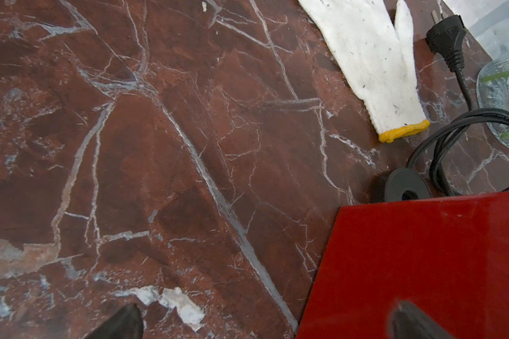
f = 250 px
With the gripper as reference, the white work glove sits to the right.
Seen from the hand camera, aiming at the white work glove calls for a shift up.
